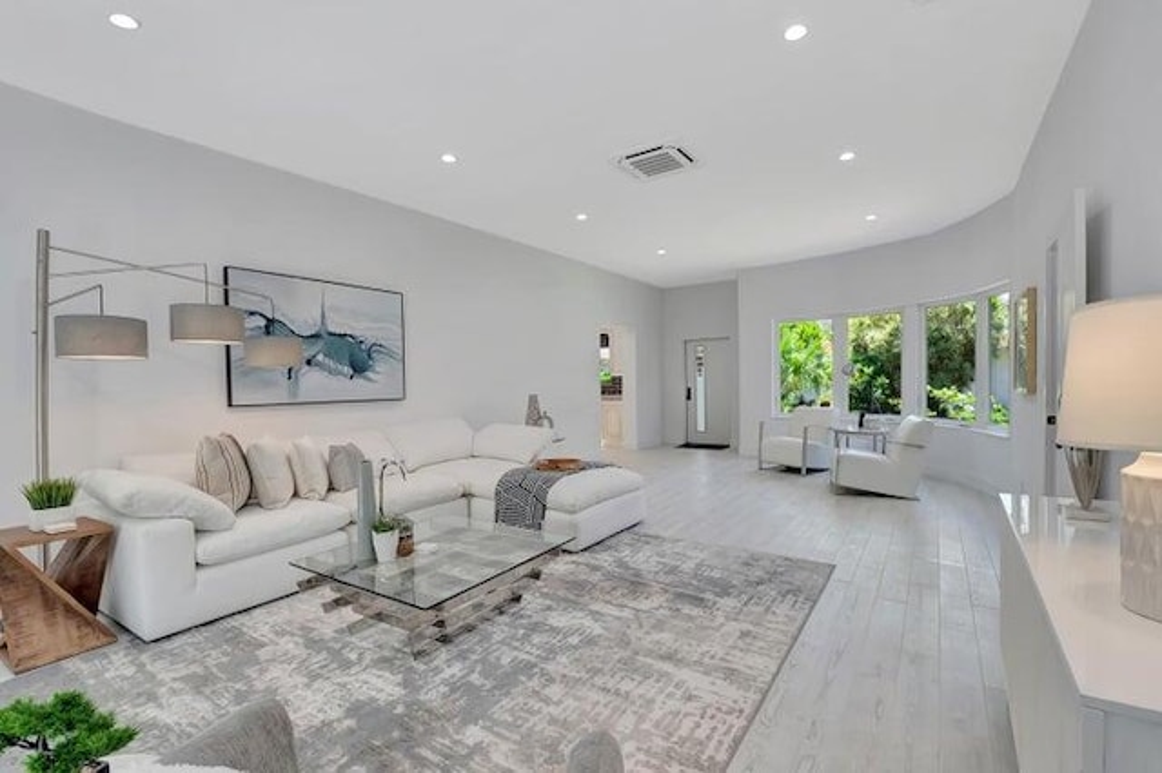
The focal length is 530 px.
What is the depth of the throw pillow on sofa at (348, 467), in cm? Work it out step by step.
Opposite edges: (345, 442), (345, 491)
True span ≈ 34.3 cm
Apparent span = 491 - 442 = 49 px
Depth = focal length × true span / apparent span = 530 × 34.3 / 49 = 371.0 cm
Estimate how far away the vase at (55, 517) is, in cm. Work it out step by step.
Opposite edges: (29, 523), (76, 518)
True span ≈ 22.6 cm
Apparent span = √((76 - 29)² + (523 - 518)²) = 47 px
Depth = focal length × true span / apparent span = 530 × 22.6 / 47 = 254.9 cm
